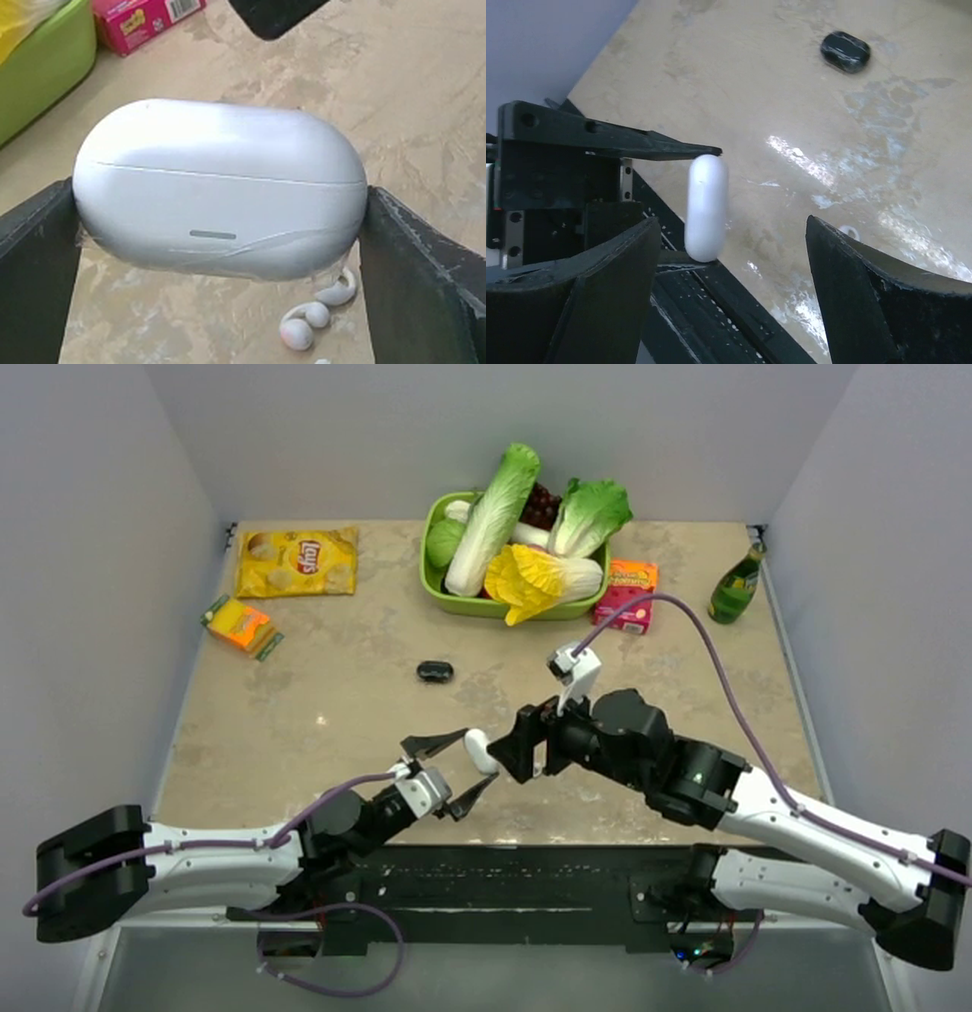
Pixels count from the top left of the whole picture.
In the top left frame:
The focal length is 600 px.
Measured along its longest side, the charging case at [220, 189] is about 6.4 cm.
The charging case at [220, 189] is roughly 3.7 cm across.
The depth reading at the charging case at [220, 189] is 12.8 cm.
